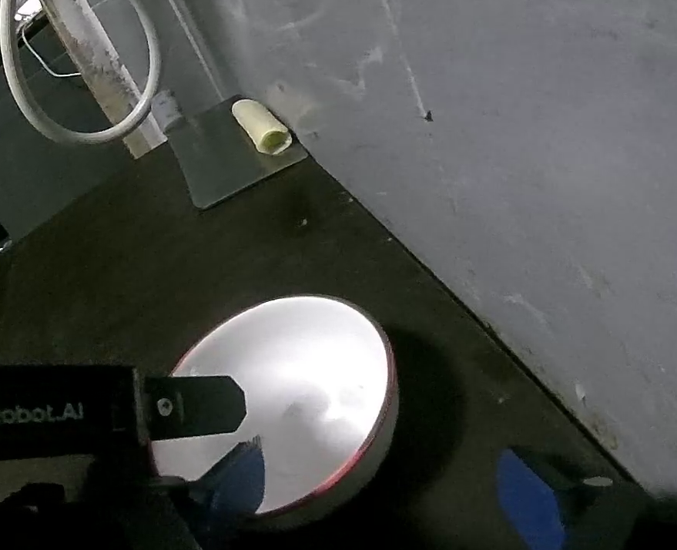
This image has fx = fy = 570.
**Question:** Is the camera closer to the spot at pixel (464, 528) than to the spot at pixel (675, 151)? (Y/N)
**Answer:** N.

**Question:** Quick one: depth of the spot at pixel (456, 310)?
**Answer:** 225 millimetres.

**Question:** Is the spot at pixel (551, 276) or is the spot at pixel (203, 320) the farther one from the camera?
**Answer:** The spot at pixel (203, 320).

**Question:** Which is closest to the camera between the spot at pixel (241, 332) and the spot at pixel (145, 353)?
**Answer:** The spot at pixel (241, 332).

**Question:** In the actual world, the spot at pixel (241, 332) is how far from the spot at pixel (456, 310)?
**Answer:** 86 millimetres.

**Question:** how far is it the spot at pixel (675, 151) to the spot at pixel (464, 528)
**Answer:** 128 millimetres.

